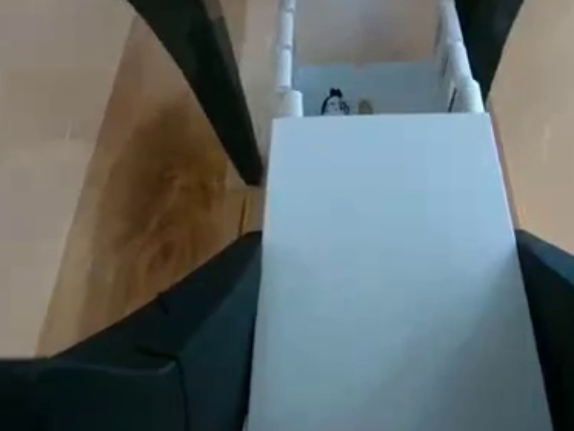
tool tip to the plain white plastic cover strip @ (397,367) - 3 cm
